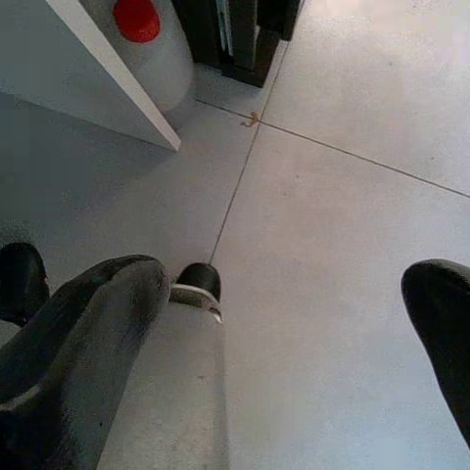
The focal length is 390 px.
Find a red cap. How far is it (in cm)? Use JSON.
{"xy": [136, 17], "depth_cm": 35.0}
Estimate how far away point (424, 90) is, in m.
0.611
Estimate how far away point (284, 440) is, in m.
0.633
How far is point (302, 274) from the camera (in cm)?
61.9
